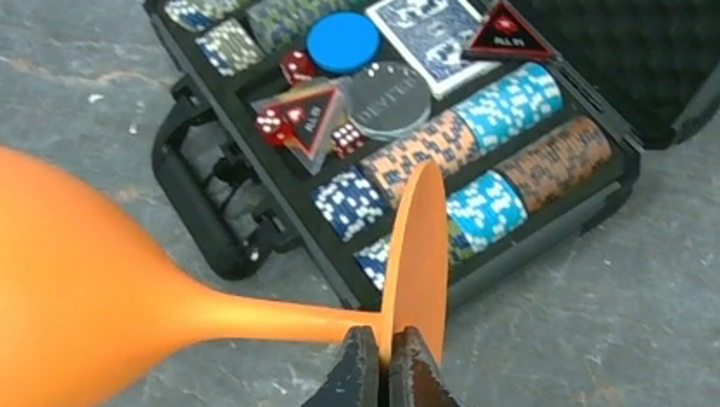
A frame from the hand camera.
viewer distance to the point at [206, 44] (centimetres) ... 54
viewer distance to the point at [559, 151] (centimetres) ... 47
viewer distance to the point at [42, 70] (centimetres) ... 62
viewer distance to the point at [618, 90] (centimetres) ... 49
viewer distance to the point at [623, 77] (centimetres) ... 48
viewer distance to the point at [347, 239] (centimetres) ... 46
